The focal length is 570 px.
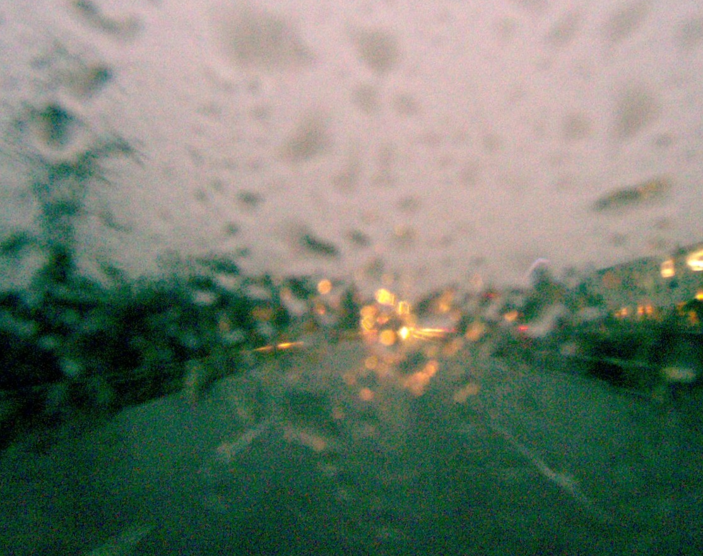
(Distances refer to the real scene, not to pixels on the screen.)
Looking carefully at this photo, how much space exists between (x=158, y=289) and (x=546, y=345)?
47.5 meters

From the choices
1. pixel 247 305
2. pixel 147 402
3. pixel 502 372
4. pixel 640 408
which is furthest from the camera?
pixel 247 305

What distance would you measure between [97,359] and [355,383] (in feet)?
39.2

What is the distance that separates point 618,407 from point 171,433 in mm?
8203

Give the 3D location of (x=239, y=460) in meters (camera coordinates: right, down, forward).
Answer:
(-1.47, 2.42, 7.49)

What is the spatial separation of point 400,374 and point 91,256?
54.6ft

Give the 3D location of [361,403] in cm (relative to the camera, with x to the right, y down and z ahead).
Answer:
(24, 279, 1255)

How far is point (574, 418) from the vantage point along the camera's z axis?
9.70 metres

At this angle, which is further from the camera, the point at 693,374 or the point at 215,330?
the point at 215,330

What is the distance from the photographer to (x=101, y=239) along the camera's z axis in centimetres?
2731

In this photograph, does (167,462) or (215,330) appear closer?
(167,462)

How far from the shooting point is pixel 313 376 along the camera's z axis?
67.6 ft

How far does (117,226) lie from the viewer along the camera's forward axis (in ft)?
89.4

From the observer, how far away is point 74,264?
27.7m

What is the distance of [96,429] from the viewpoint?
35.5ft

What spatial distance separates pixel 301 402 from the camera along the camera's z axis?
13.3 m

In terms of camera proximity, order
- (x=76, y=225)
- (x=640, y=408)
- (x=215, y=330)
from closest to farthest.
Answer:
1. (x=640, y=408)
2. (x=76, y=225)
3. (x=215, y=330)

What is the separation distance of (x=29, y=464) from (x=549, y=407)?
9.05 metres

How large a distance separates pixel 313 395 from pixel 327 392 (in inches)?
32.8

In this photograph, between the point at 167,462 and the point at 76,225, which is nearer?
the point at 167,462

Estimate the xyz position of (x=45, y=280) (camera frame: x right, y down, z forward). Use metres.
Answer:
(-14.01, 0.21, 27.18)

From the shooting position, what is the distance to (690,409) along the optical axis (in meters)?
9.97

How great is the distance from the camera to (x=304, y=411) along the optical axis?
11743mm
